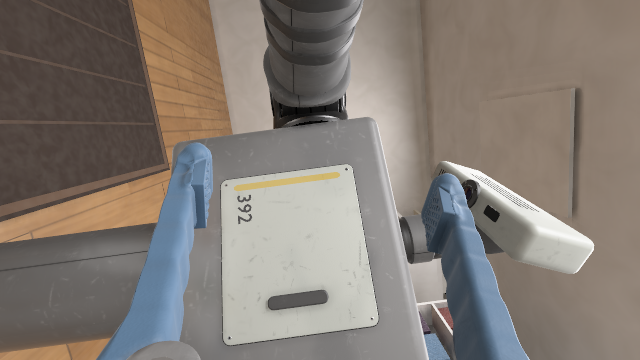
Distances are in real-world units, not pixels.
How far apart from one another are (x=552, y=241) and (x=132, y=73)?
250.8 cm

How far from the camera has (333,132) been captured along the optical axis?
0.378 metres

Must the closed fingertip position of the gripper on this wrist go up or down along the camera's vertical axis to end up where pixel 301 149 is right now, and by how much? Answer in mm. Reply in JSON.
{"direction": "up", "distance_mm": 39}

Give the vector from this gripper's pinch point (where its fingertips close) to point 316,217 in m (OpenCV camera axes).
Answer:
(-0.005, 0.042, 0.164)

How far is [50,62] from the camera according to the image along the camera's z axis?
142.3 centimetres

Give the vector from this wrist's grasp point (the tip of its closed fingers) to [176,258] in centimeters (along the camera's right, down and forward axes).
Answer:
(-4.8, 2.4, -8.1)

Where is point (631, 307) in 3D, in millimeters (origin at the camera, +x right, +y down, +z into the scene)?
(1896, 776, 1814)

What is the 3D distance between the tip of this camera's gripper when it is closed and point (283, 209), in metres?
0.178

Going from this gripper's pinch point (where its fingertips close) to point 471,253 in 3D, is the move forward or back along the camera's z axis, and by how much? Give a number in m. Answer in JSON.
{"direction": "back", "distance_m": 0.059}

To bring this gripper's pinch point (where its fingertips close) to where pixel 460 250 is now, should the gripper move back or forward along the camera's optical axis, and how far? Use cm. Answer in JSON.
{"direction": "back", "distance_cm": 5.5}

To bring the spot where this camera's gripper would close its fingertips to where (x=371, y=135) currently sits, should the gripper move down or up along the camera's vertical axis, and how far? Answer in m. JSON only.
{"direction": "up", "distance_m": 0.057}

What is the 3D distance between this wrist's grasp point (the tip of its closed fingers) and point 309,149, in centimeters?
19.9

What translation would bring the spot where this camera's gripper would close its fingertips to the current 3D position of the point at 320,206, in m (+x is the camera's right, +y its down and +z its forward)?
(-0.001, 0.030, 0.169)

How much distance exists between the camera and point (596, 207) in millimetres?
1957

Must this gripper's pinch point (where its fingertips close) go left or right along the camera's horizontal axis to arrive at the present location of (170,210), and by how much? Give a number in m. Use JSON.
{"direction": "left", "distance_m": 0.059}

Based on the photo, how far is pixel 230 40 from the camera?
4328mm

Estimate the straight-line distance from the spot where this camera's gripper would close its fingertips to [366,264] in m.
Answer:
0.177

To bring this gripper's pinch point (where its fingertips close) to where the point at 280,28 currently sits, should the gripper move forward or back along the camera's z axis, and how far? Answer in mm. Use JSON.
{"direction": "forward", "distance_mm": 89}

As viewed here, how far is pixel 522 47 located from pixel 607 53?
2.454 feet

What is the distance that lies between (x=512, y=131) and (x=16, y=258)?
308.5 cm
